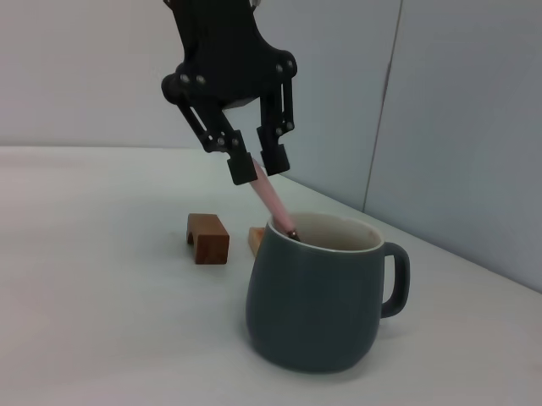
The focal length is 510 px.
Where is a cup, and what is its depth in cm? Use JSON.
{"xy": [315, 308], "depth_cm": 31.7}
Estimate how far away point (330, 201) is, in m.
0.758
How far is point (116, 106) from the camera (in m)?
0.879
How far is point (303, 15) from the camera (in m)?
0.798
